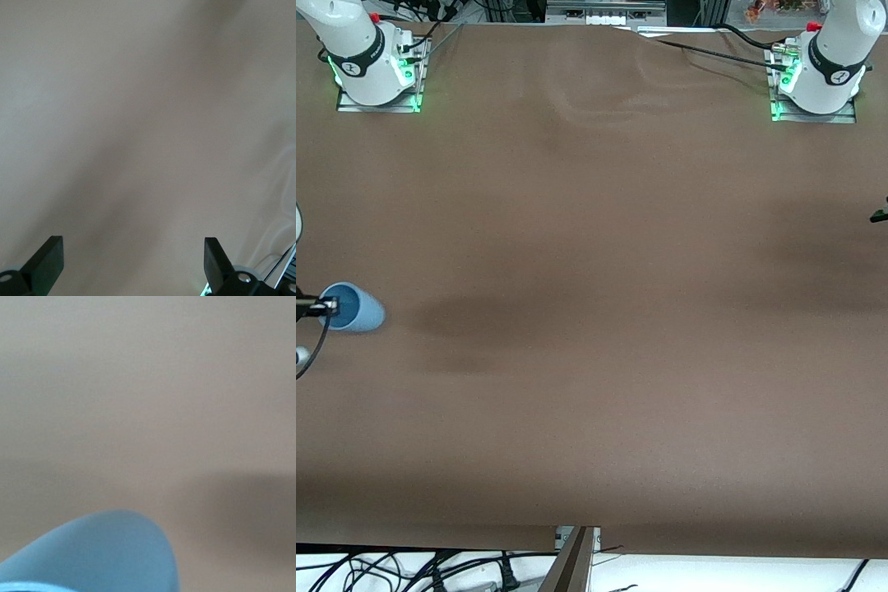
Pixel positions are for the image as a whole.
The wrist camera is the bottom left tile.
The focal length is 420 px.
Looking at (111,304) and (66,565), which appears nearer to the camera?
(66,565)

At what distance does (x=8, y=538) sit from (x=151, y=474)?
13.9cm

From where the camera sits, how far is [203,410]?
0.933 feet

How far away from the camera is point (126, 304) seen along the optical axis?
0.914 ft

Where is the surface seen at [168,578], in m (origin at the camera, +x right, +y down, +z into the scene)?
(0.008, 0.052, 0.160)

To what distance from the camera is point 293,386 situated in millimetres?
264

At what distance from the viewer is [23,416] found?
1.055 feet

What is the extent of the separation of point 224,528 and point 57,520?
133 mm

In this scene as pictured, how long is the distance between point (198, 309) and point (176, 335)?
0.021 metres

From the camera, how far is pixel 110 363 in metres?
0.292

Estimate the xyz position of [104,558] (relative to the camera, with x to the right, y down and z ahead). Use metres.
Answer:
(-0.013, 0.036, 0.132)

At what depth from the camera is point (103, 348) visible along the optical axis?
0.291 meters

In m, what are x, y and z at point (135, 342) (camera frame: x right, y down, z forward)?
(-0.007, -0.066, 0.284)

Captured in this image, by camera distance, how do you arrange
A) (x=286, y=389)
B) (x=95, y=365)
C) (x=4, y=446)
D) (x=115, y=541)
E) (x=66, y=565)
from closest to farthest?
(x=66, y=565) < (x=115, y=541) < (x=286, y=389) < (x=95, y=365) < (x=4, y=446)

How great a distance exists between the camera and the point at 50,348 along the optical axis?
11.84 inches

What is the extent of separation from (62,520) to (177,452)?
0.366ft

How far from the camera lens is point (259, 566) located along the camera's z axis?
30.7 centimetres

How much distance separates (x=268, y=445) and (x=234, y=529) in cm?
7.0

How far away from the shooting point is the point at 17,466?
1.099 ft

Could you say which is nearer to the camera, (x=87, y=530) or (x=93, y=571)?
(x=93, y=571)

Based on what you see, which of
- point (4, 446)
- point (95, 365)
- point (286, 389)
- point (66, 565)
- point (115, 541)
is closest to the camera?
point (66, 565)

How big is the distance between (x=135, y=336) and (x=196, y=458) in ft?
0.297

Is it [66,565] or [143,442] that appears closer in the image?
[66,565]
